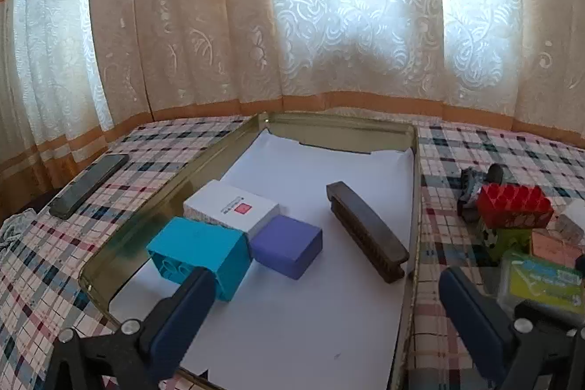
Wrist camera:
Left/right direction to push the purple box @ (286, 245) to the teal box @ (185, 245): left.
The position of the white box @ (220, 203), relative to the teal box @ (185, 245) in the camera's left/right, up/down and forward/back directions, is 7 millimeters to the right, 26 millimeters up and 47 millimeters forward.
